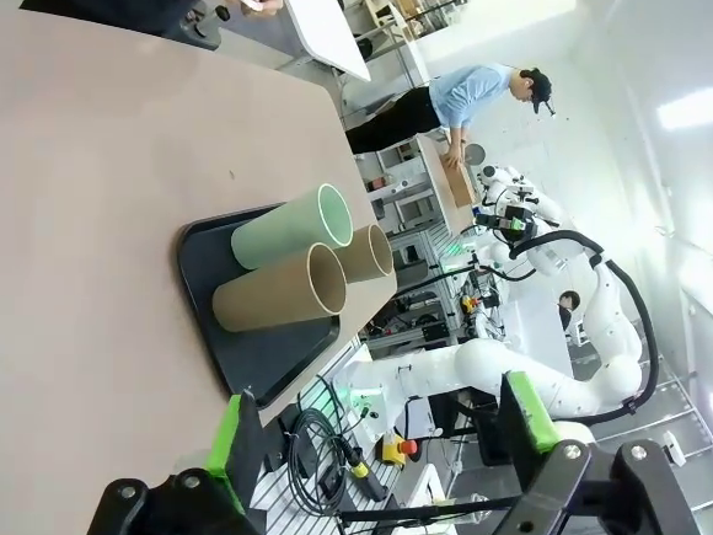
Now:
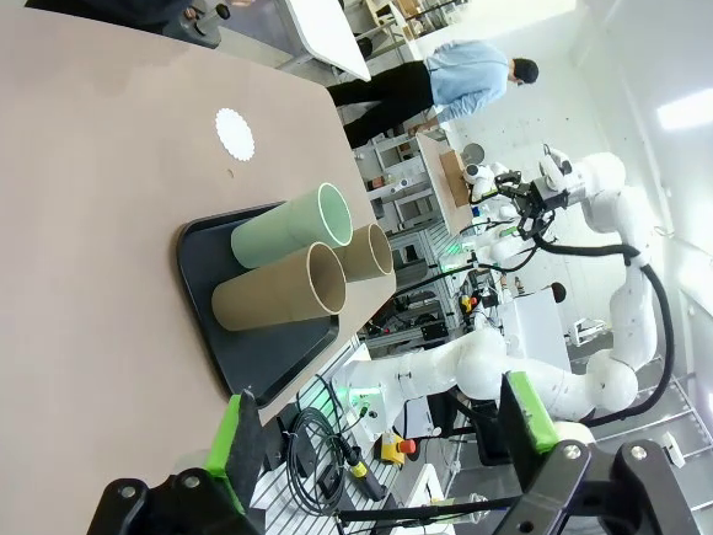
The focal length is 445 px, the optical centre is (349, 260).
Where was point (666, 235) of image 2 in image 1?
[667, 235]
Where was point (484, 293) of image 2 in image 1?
[485, 293]
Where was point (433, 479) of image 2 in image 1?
[434, 479]
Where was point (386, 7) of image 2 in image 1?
[386, 8]
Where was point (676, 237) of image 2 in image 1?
[677, 237]
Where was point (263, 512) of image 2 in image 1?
[264, 513]
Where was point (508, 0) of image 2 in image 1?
[508, 0]
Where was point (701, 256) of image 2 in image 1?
[702, 255]
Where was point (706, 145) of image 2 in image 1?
[706, 145]
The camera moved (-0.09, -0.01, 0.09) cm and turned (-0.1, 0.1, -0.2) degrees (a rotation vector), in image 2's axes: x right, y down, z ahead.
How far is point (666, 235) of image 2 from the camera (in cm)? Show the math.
Same point in image 1: (667, 235)
Lens distortion: too large to triangulate
Depth ≈ 386.2 cm
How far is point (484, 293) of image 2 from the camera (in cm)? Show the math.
Same point in image 1: (485, 293)
Lens distortion: small
With the camera's turn undone = (485, 293) rotated by (0.1, -0.1, 0.2) degrees = (484, 293)
Shift in x = 484 − 484 = 0 px, too small to triangulate
Depth ≈ 286.9 cm
